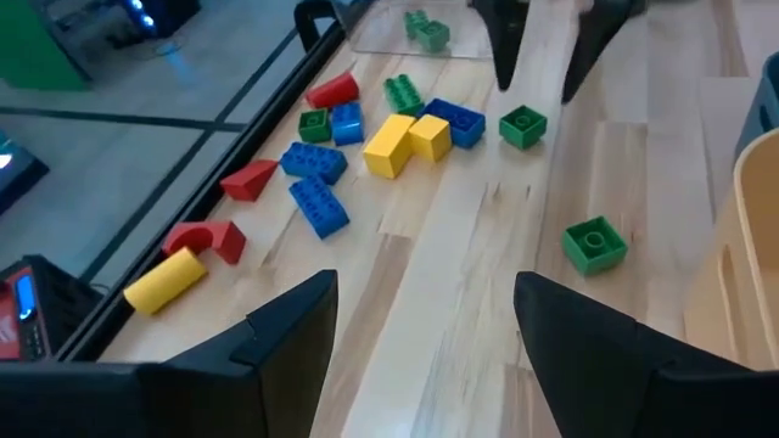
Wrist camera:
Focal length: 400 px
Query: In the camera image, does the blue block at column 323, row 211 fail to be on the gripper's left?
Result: No
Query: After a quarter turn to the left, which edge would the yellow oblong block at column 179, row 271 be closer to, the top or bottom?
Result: Bottom
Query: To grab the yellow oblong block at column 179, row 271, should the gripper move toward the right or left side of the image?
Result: Left
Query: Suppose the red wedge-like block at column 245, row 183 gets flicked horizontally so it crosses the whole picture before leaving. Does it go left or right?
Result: Right
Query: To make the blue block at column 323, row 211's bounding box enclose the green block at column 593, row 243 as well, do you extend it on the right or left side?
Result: Right
